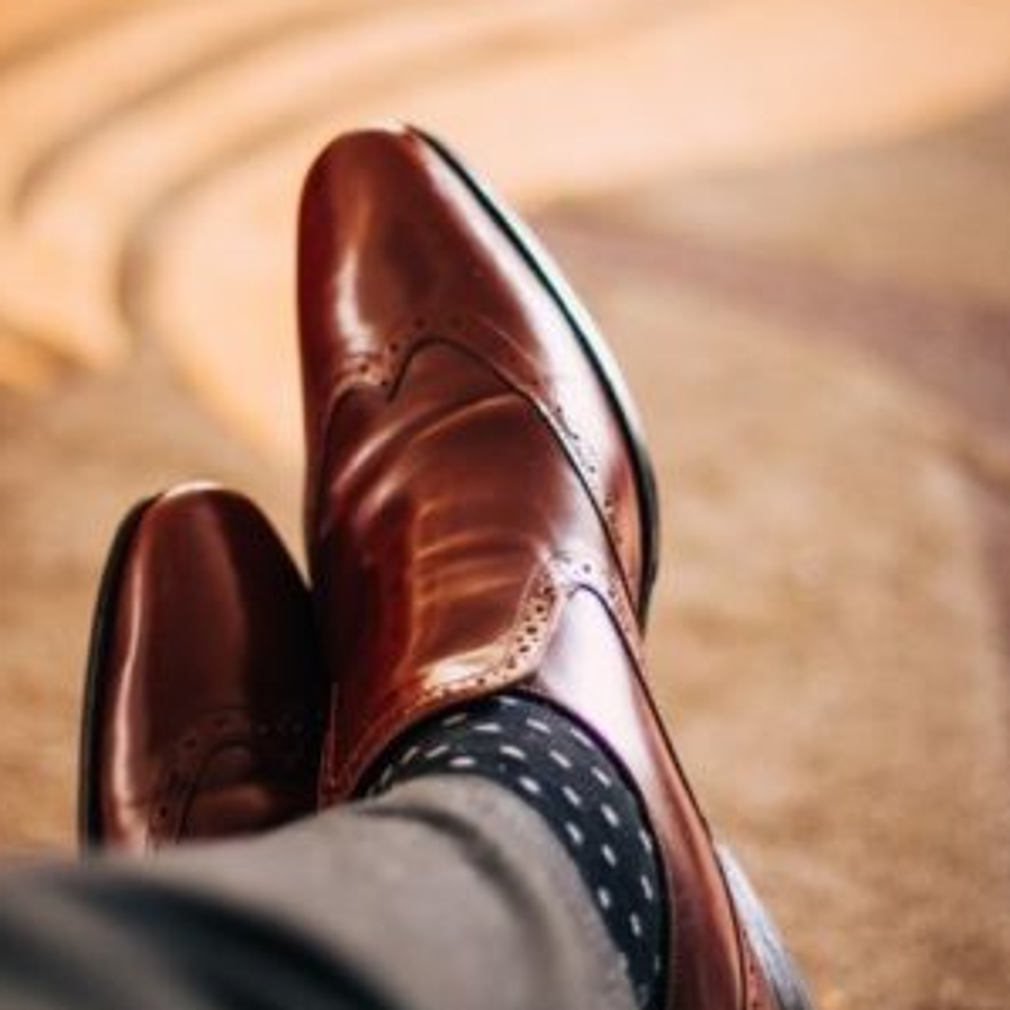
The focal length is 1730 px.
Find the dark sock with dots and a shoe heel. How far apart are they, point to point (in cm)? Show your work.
Dark sock with dots: at (565, 805), depth ≈ 37.4 cm
Shoe heel: at (788, 1008), depth ≈ 42.1 cm
Offset across the image ≈ 7.8 cm
Depth offset = 42.1 − 37.4 = 4.7 cm
Distance = √(offset across the image² + depth offset²) = √(7.8² + 4.7²) = 9.1 cm
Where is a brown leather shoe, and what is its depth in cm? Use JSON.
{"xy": [511, 565], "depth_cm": 47.6}
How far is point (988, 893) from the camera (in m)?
0.503
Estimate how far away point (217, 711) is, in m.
0.496
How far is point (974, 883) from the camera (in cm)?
50.5
